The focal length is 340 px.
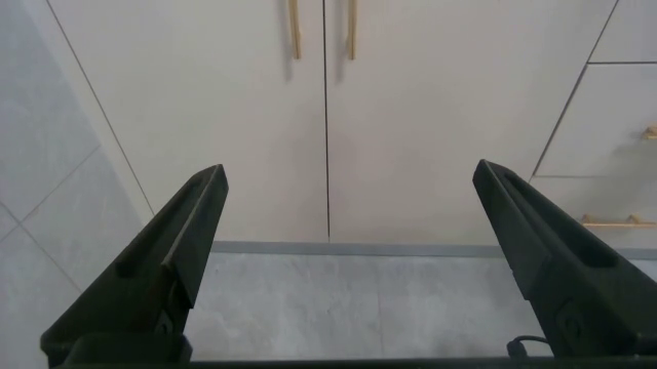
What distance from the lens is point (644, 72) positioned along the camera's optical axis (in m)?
0.506

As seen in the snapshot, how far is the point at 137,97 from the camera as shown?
1.850 feet

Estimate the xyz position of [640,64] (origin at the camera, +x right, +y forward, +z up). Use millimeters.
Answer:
(476, 499, 195)

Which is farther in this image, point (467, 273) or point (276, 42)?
point (467, 273)

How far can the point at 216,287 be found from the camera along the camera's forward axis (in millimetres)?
821

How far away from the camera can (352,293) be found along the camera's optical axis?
80.6cm

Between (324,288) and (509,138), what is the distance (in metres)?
0.520

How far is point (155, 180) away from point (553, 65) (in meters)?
0.742

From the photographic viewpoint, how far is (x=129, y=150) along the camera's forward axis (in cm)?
63.5

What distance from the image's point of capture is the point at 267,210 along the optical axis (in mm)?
731

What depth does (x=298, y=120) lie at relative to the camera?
1.912 feet

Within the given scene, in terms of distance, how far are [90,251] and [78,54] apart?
0.345m

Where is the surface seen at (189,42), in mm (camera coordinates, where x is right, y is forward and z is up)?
(-209, 501, 227)

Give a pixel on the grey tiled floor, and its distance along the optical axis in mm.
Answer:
(339,306), 782 mm

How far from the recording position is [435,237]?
770 mm

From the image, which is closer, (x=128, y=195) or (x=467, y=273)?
(x=128, y=195)

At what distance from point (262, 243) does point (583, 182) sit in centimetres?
72.8

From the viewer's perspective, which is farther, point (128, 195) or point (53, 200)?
point (128, 195)
